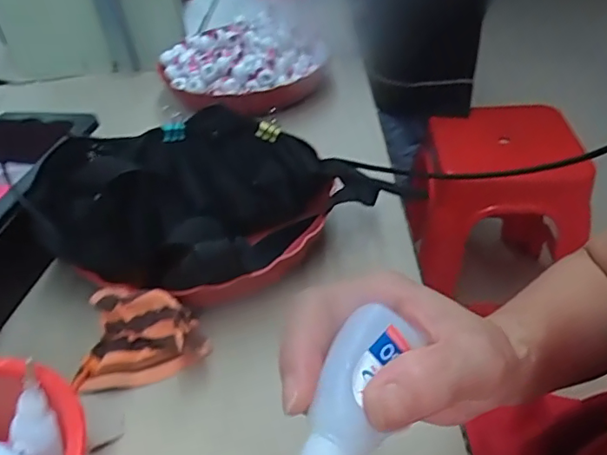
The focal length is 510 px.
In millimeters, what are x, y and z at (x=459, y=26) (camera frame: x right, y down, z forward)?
(328, -422, 1083)

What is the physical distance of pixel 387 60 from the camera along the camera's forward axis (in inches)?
40.46

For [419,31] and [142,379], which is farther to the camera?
[419,31]

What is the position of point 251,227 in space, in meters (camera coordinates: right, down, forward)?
(-0.048, 0.000, 0.469)

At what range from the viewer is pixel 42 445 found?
305mm

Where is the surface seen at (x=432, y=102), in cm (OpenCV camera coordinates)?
(29.2, -28.4, 116.3)

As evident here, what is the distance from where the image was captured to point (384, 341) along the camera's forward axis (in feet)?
0.60

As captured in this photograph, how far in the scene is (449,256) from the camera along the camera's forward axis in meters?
1.03

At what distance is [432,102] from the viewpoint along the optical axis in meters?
1.16

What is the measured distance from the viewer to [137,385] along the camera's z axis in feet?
1.24

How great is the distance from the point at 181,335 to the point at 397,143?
2.998 feet

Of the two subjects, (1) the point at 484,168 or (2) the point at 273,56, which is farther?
(1) the point at 484,168

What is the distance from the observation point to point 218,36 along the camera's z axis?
2.311 ft

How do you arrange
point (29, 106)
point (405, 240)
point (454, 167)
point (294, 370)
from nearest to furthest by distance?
point (294, 370) → point (405, 240) → point (29, 106) → point (454, 167)

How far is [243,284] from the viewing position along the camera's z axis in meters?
0.40

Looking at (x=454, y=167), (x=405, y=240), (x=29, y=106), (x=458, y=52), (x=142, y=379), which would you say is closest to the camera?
(x=142, y=379)

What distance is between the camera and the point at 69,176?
0.39m

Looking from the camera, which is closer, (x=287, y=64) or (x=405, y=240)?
(x=405, y=240)

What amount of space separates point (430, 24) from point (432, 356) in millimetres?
997

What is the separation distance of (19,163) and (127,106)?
31.6 centimetres

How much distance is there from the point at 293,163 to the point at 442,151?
0.63 meters

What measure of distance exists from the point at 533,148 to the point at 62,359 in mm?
932

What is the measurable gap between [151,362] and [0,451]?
0.11 m
